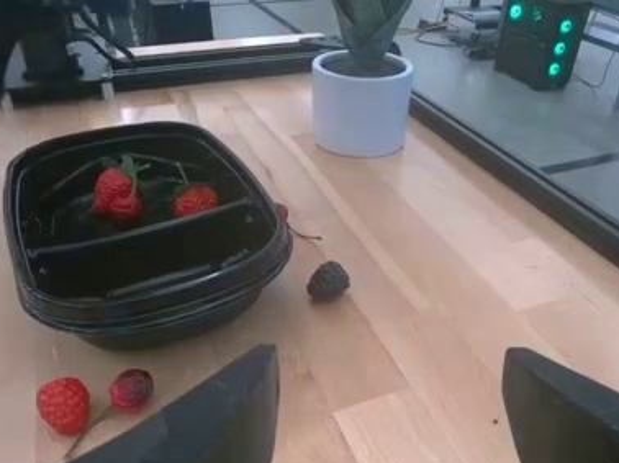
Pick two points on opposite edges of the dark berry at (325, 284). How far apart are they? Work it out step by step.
Actual size ~ 2.8 cm
Edges: (311, 299), (342, 268)
Size in the image = sqrt((342 - 311)**2 + (299 - 268)**2) = 44 px
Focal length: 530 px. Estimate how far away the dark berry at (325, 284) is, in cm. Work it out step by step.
Depth = focal length * actual size / size in the image = 530 * 2.8 / 44 = 33.7 cm
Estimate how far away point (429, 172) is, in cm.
50.0
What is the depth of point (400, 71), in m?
0.508
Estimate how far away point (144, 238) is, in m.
0.336
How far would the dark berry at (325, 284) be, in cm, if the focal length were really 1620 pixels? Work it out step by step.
Depth = focal length * actual size / size in the image = 1620 * 2.8 / 44 = 103.1 cm
